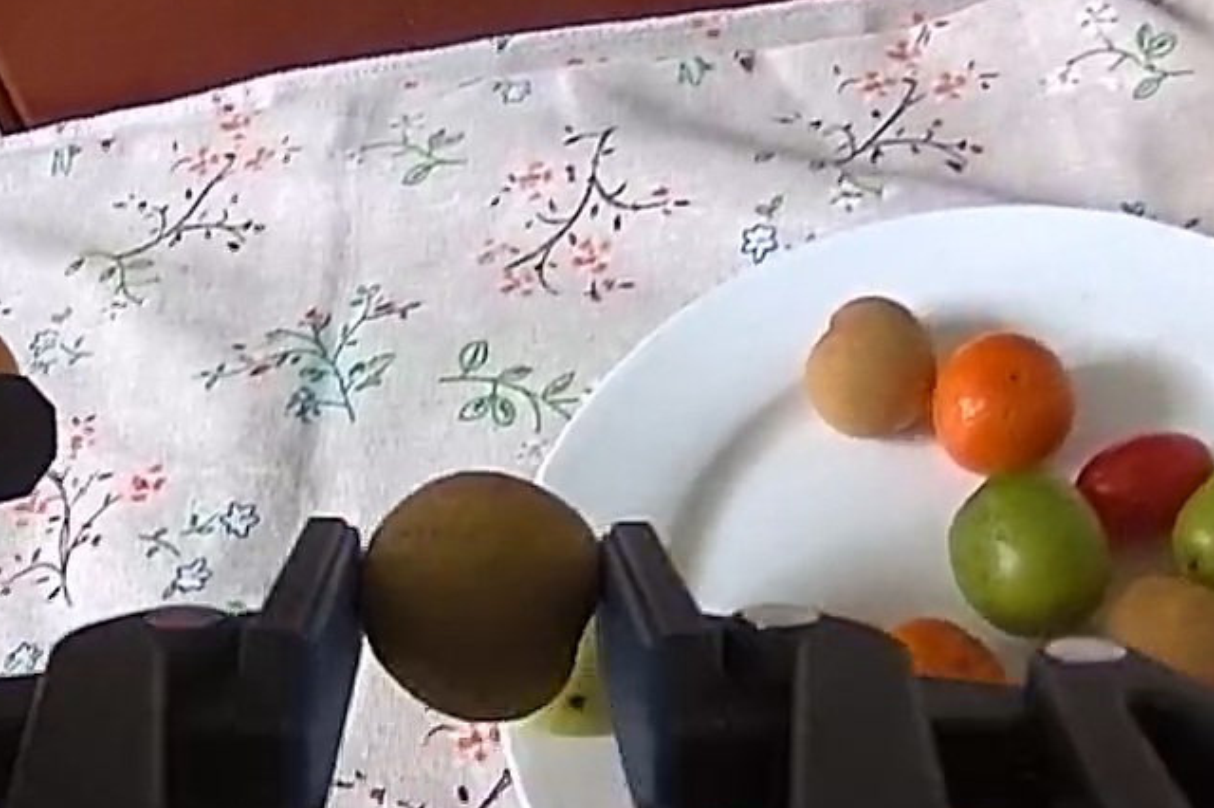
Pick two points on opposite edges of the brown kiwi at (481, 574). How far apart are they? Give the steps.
Physical size ≈ 2.4 cm
Opposite edges: (435, 708), (515, 476)
Apparent size = √((515 − 435)² + (708 − 476)²) = 245 px
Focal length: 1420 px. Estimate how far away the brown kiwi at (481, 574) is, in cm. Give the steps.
Depth = focal length × physical size ÷ apparent size = 1420 × 2.4 ÷ 245 = 13.9 cm
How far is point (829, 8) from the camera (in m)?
0.40
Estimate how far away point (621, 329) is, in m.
0.35
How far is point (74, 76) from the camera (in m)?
0.46
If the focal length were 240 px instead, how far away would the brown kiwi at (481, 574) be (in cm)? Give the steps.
Depth = focal length × physical size ÷ apparent size = 240 × 2.4 ÷ 245 = 2.4 cm
